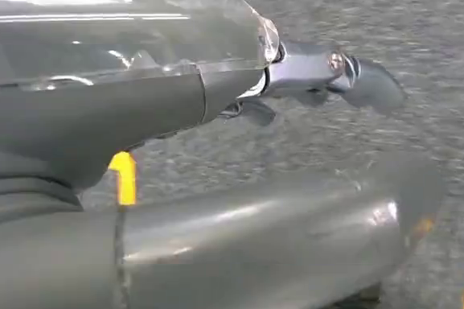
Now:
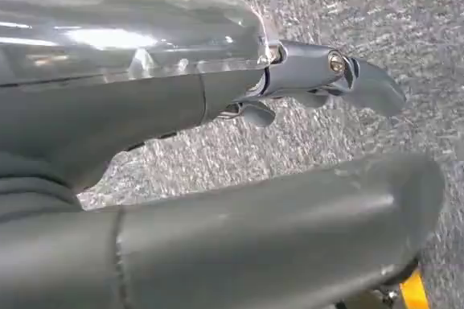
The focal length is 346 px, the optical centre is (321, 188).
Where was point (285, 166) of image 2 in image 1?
hidden
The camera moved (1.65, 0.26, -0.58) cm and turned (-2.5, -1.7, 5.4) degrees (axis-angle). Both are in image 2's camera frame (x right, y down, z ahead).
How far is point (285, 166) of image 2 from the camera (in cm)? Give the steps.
Match in image 1: hidden, so can't triangulate
Depth ≈ 24.3 cm
